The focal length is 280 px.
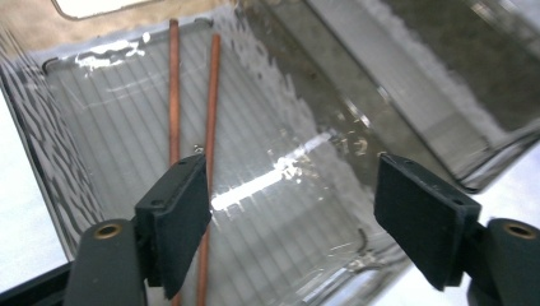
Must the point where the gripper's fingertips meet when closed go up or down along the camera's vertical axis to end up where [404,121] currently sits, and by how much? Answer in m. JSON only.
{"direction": "up", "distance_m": 0.026}

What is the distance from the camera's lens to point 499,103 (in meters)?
0.254

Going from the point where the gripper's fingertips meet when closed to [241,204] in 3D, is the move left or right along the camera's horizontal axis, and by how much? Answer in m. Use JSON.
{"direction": "left", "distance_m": 0.030}

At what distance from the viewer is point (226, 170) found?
209 mm

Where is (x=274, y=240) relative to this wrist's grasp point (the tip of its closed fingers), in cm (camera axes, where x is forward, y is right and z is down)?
(8.0, -0.6, 5.3)

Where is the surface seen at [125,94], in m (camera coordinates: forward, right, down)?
(0.221, -0.116, -0.047)

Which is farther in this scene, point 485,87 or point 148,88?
point 485,87

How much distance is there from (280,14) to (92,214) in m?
0.175

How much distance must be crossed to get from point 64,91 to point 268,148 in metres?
0.164

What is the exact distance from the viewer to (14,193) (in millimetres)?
174

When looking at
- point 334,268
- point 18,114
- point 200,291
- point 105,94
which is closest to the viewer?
point 18,114

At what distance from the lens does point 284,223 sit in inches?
7.85

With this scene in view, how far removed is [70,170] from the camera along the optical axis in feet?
0.516

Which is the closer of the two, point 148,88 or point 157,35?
point 148,88

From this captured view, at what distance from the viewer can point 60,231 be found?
0.355ft

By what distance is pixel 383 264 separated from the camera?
0.661 ft

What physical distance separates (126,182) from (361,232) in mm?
173

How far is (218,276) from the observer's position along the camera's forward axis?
6.95 inches

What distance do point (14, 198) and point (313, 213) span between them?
0.197 meters

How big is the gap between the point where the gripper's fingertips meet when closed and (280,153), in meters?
0.110

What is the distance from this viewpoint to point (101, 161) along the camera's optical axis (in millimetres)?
193

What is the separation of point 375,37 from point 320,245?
24.0 cm

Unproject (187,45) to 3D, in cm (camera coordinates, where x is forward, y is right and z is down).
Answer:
(25.4, -7.6, -10.0)

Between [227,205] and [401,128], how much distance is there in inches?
4.94

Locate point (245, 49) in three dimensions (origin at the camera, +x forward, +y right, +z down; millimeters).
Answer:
(238, -21, -90)

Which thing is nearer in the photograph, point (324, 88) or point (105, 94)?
point (324, 88)

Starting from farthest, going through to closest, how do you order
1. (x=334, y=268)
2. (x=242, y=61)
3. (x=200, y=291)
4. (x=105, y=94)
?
(x=242, y=61), (x=105, y=94), (x=334, y=268), (x=200, y=291)
